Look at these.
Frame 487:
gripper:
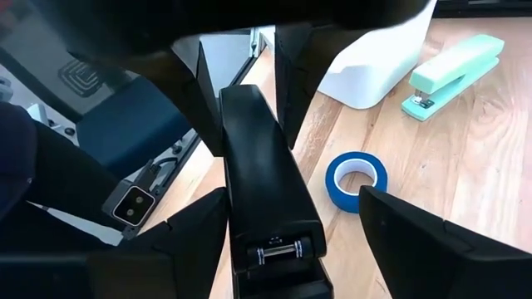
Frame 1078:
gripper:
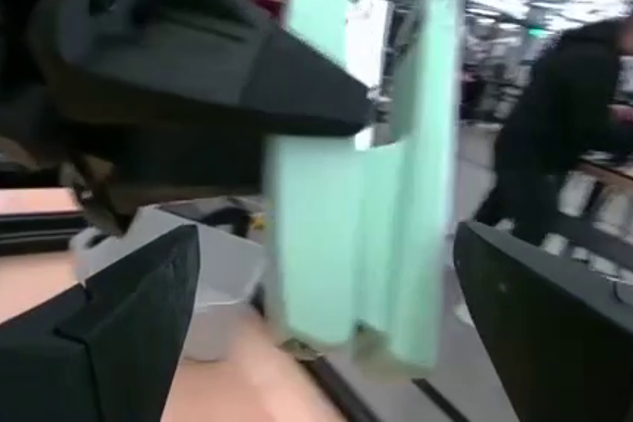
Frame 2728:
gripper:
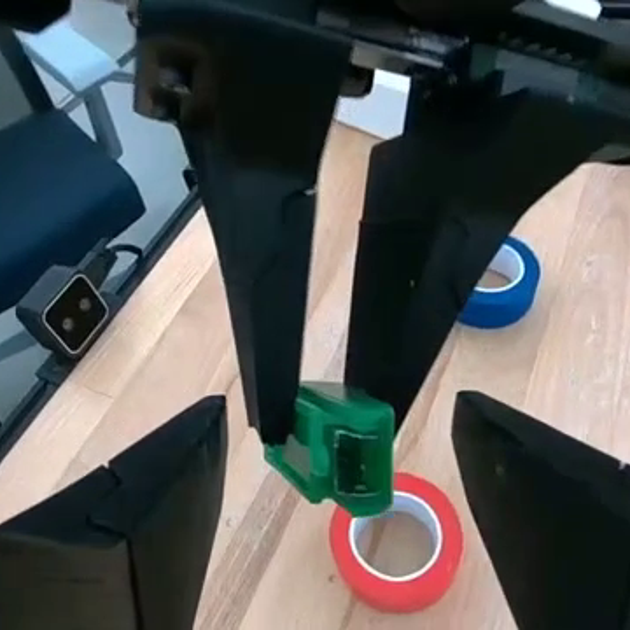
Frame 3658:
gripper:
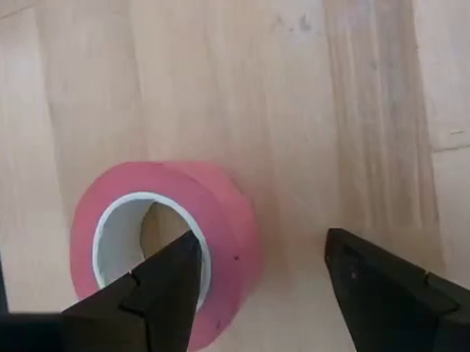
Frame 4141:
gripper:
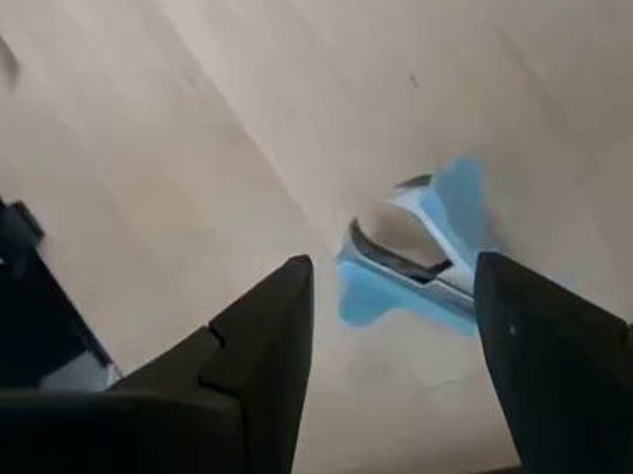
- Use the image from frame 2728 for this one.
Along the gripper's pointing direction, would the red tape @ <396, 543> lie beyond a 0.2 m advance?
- no
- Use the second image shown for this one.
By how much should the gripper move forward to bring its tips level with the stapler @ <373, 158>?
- about 0.017 m
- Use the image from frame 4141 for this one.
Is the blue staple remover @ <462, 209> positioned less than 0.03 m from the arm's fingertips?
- no
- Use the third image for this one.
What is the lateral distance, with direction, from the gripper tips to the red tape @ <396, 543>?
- right by 0.046 m
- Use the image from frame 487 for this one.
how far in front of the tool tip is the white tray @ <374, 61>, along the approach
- about 0.208 m
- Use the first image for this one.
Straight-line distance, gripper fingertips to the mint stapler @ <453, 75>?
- about 0.267 m
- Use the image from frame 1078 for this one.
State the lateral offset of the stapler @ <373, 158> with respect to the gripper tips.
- right by 0.013 m
